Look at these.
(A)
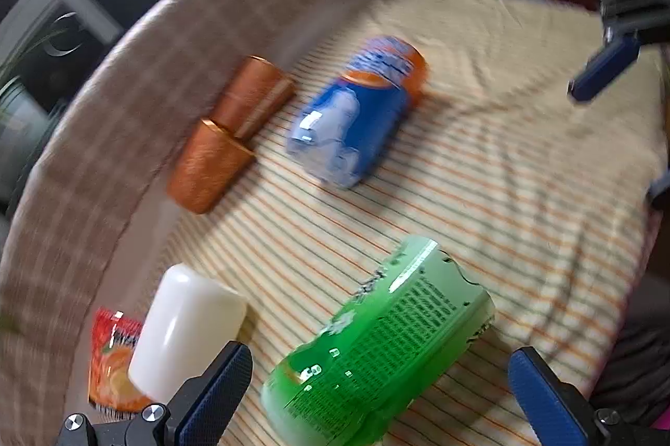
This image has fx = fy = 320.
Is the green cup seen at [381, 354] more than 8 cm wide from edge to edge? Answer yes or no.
No.
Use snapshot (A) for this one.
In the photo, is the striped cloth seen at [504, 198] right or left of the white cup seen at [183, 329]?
Right.
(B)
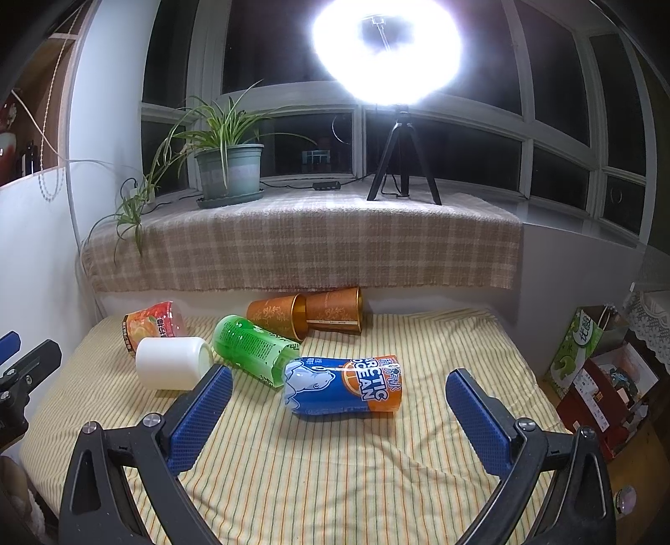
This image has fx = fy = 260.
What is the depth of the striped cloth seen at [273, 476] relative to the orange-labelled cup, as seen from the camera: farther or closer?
Closer.
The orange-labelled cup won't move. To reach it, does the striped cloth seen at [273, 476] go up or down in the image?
Up.
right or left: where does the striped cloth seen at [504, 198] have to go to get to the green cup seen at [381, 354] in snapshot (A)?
Left.
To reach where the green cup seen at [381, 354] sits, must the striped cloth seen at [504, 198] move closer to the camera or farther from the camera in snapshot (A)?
Closer.
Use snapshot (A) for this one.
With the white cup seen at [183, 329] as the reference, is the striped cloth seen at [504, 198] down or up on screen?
Up.
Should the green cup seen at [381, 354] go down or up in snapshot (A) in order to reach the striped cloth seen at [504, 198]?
Up.
